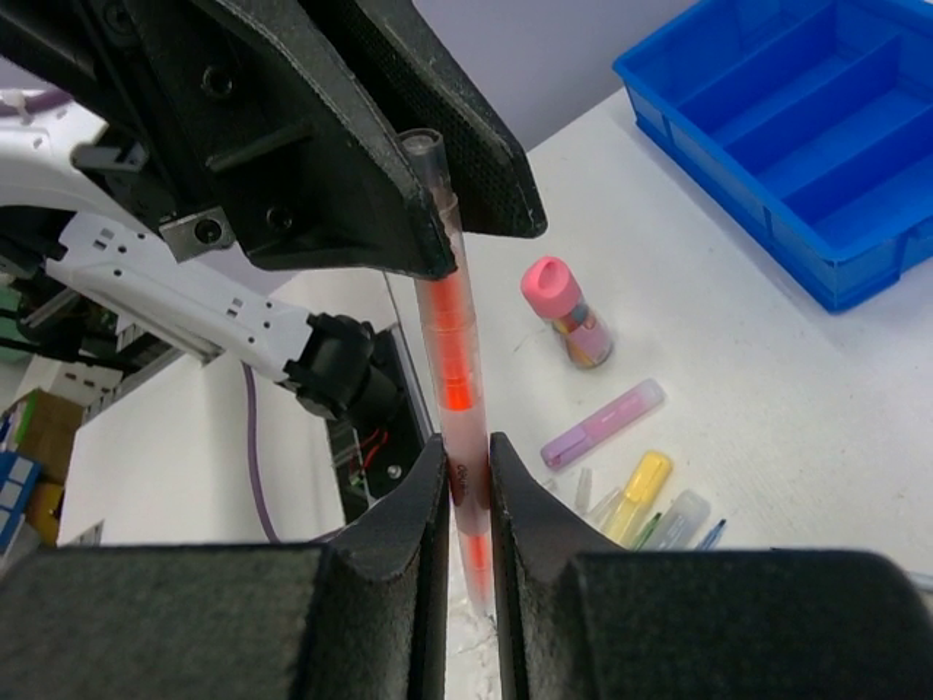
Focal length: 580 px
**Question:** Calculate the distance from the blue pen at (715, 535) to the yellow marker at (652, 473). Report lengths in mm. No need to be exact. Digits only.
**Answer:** 63

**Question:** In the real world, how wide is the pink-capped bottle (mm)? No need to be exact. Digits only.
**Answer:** 34

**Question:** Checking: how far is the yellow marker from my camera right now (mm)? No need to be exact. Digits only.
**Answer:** 451

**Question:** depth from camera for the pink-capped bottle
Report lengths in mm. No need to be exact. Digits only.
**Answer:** 445

